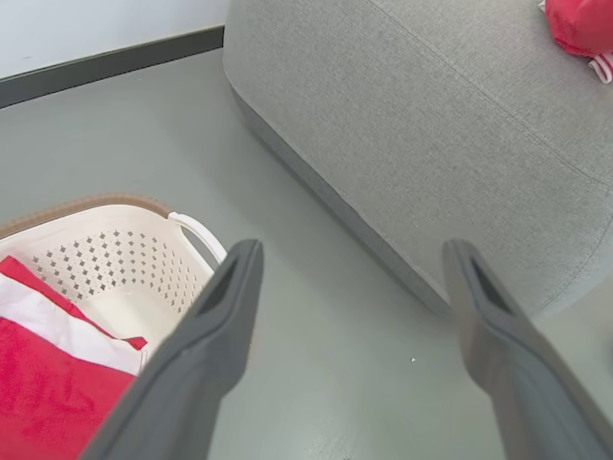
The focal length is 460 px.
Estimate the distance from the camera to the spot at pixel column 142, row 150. 71.8 centimeters.
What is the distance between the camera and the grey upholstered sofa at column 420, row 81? 43.2 centimeters.
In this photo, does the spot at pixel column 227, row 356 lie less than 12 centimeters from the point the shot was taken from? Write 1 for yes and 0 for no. 1
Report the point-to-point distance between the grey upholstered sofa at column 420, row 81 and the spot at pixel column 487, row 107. 7.1 centimeters.
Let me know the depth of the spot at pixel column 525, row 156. 39.1 centimeters.
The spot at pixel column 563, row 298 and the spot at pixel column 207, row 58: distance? 73.5 centimeters.
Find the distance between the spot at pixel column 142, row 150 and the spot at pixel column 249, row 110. 17.5 centimeters.
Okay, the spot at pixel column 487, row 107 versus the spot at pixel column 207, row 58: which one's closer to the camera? The spot at pixel column 487, row 107.
